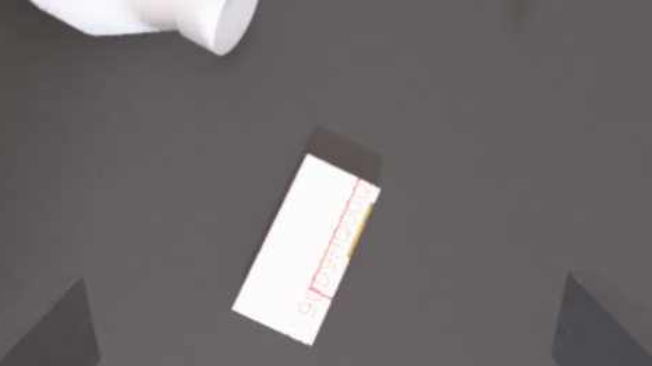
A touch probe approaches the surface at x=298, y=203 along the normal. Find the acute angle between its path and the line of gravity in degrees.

0

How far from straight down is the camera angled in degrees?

7

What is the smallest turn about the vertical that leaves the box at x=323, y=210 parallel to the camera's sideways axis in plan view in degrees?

65

